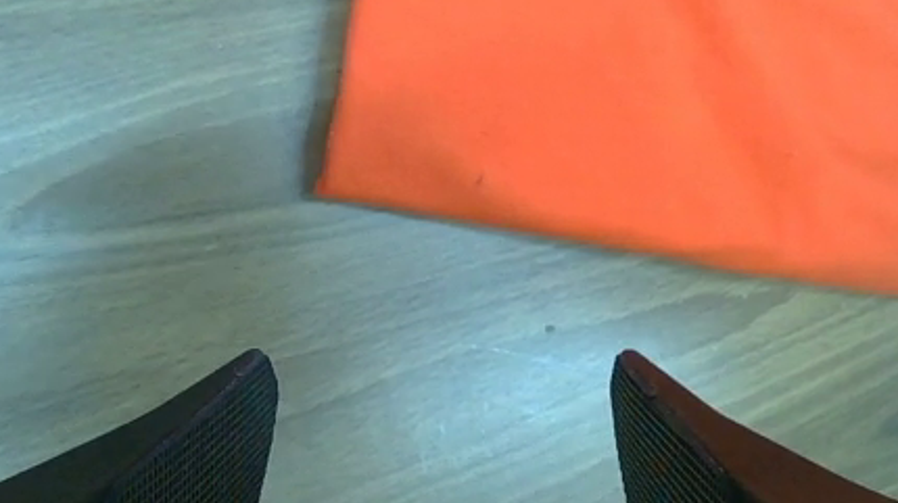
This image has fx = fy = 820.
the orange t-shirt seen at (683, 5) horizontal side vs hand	right
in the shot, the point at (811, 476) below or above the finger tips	below
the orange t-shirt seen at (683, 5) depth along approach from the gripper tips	13.2 cm
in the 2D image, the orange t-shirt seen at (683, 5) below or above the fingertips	above
